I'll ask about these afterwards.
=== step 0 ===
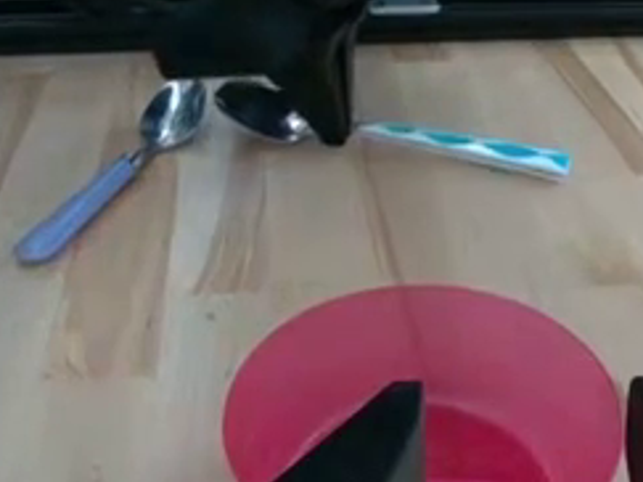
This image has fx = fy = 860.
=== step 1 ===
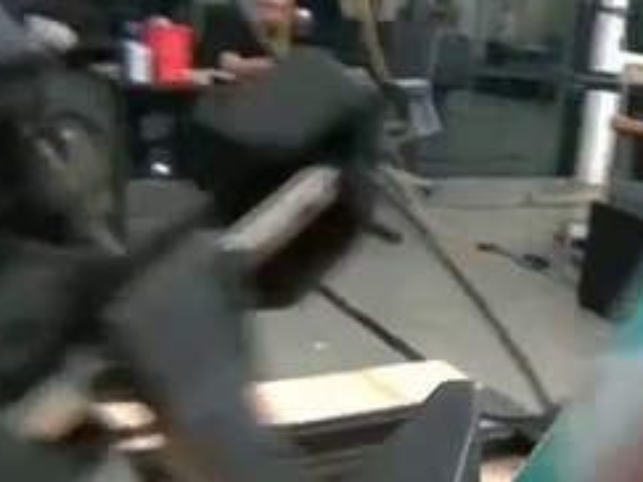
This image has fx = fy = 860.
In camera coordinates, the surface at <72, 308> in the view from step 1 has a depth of 17.4 centimetres.
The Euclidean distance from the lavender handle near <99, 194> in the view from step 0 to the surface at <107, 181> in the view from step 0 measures 1.1 centimetres.
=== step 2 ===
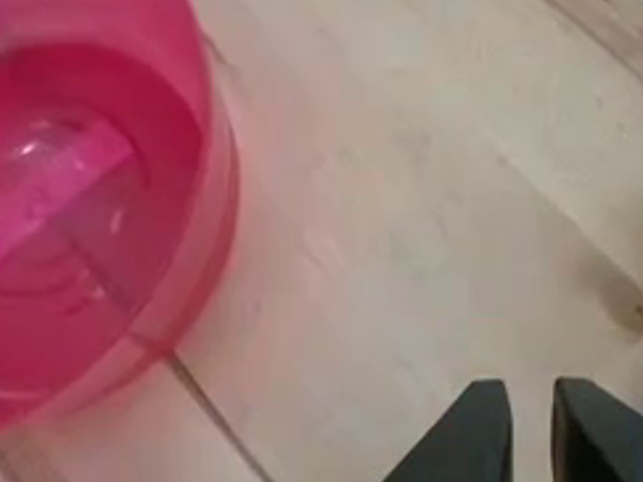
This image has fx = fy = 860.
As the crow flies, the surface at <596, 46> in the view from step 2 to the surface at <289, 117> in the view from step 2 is 7.4 centimetres.
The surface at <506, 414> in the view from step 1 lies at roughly 65.8 centimetres from the camera.
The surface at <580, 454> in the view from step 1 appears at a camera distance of 6.4 centimetres.
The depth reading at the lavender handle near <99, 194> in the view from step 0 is 44.3 centimetres.
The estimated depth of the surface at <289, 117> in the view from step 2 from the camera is 20.9 centimetres.
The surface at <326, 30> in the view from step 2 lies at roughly 21.3 centimetres from the camera.
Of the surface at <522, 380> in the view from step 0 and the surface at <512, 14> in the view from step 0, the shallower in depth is the surface at <522, 380> in the view from step 0.
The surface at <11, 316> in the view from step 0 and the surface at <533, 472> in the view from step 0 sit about 22.0 centimetres from each other.
